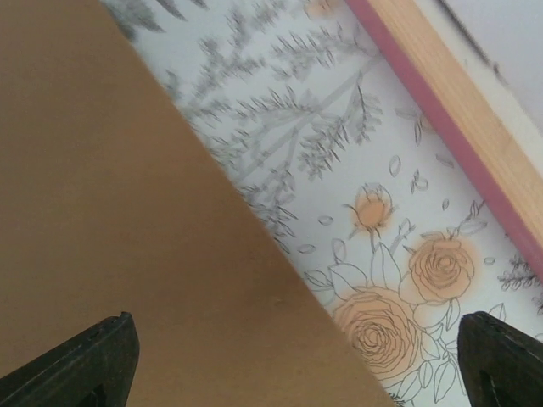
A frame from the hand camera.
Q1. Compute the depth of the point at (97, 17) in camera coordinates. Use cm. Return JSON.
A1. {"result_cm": 19.3}

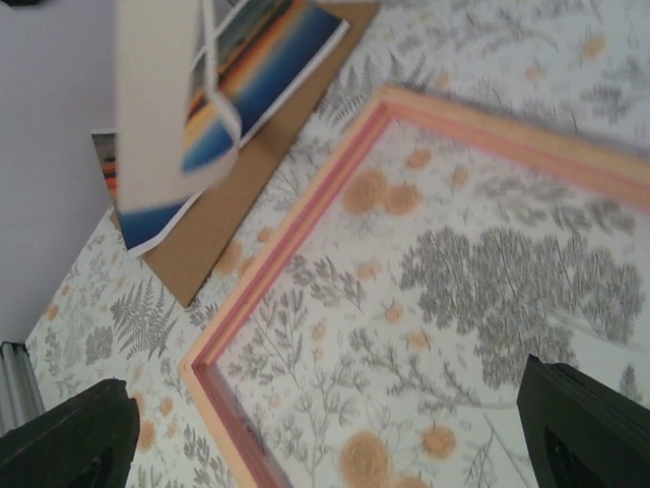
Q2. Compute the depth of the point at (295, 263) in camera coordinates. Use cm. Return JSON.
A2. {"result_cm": 41.1}

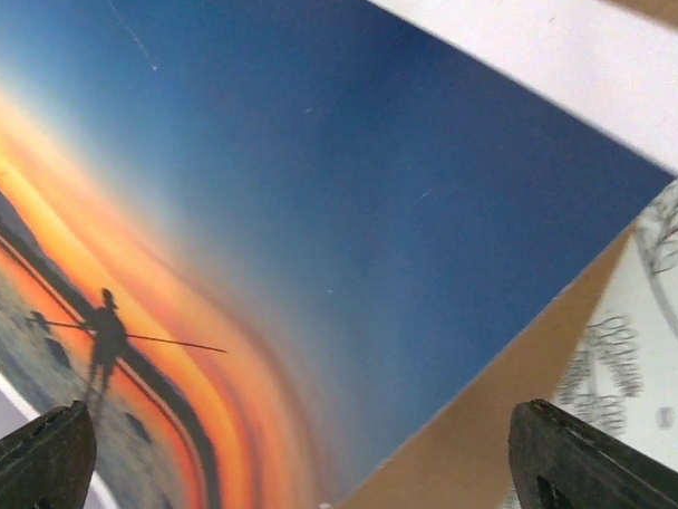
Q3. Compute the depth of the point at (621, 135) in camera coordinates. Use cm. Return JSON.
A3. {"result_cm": 9.5}

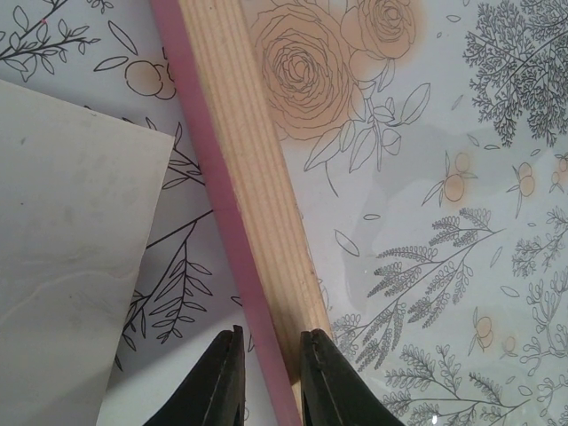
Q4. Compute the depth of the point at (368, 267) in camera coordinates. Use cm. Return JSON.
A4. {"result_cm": 13.4}

